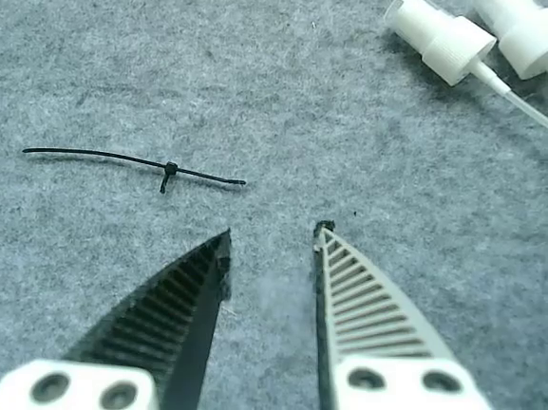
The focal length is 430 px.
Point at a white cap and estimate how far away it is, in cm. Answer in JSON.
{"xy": [451, 45], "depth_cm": 16.7}
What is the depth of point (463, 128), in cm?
17.7
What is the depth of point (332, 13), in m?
0.199
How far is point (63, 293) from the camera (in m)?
0.191
